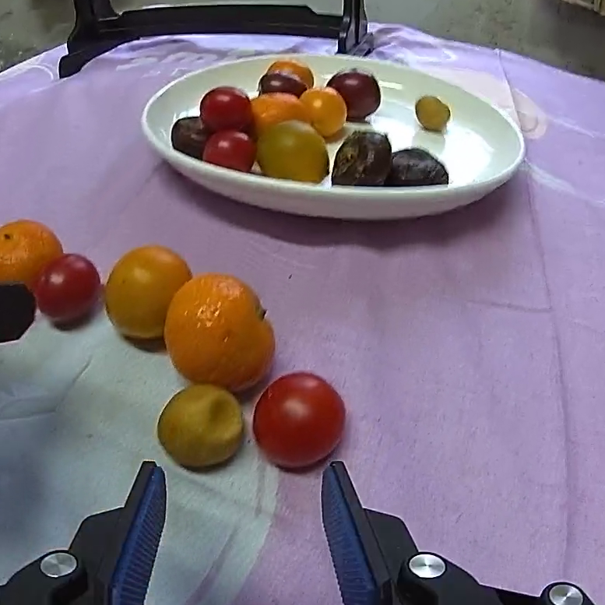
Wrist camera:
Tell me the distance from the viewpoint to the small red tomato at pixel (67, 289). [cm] 19.7cm
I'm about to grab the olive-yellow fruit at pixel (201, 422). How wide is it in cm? 2.8cm
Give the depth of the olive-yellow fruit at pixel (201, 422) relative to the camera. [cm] 14.9cm
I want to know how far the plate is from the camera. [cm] 27.8cm
